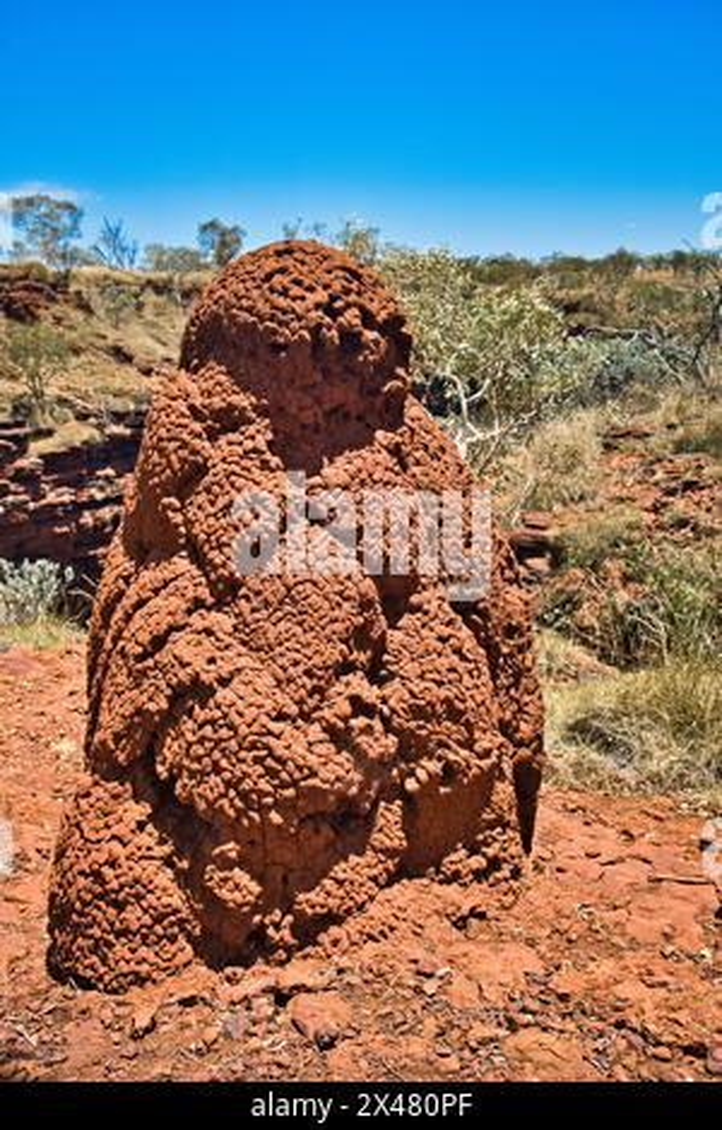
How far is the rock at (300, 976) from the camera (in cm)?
247.8
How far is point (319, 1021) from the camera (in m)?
2.336
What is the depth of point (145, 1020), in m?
2.346
